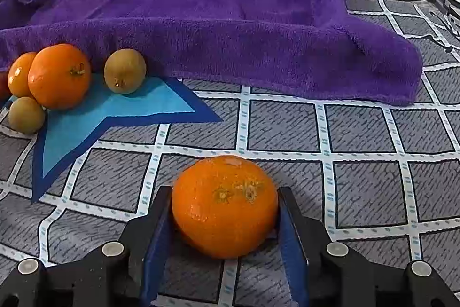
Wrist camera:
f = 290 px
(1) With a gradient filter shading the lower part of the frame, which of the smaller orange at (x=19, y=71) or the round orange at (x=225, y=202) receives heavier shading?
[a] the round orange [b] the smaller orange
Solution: [a] the round orange
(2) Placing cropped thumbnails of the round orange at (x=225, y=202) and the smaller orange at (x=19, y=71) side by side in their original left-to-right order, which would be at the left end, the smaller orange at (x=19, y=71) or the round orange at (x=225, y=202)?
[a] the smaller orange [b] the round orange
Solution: [a] the smaller orange
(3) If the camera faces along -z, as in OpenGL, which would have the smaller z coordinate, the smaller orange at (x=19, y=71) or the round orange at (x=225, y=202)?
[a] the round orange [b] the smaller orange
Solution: [b] the smaller orange
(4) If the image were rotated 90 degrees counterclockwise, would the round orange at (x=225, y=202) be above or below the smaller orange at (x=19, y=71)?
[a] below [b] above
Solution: [b] above
